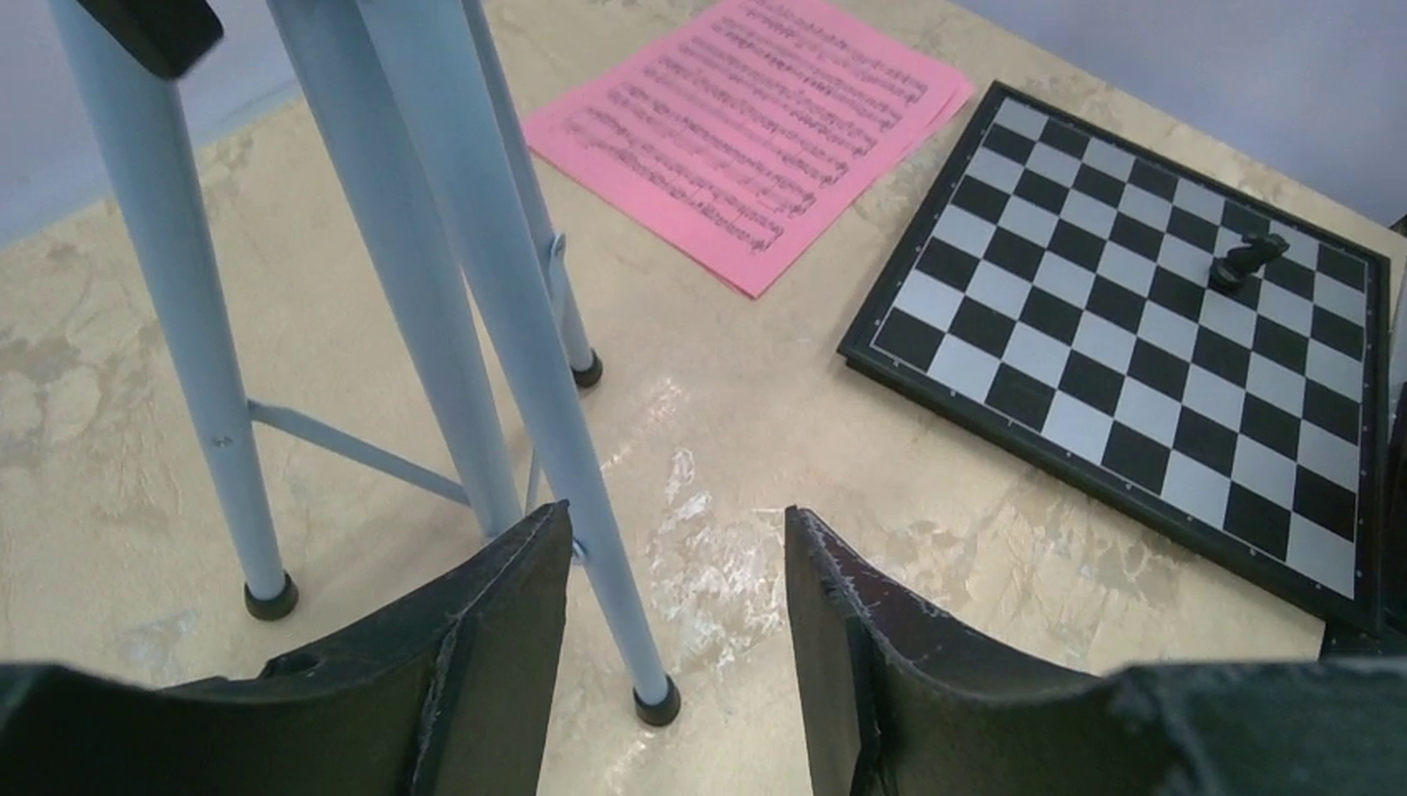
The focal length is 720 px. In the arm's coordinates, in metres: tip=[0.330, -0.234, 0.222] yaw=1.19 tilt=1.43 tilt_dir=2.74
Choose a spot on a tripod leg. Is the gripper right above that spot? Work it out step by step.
Tripod leg: pixel (130, 100)
Going straight down, the gripper lands at: (651, 687)
Gap right in the image: about -0.100 m
Gap up in the image: about 0.050 m
Image right, in the arm's axes = (cos(yaw), sin(yaw)) = (cos(1.19), sin(1.19)) = (0.372, 0.928)
Image up, in the arm's axes = (-sin(yaw), cos(yaw)) = (-0.928, 0.372)
Move = gap right * image right + gap up * image up = -0.100 * (0.372, 0.928) + 0.050 * (-0.928, 0.372) = (-0.084, -0.074) m
Goal = tip + move = (0.330, -0.234) + (-0.084, -0.074) = (0.246, -0.308) m
Length of the move = sqrt((-0.084)^2 + (-0.074)^2) = 0.112 m
Lined up (within 0.02 m)? 0.112 >= 0.02, so no
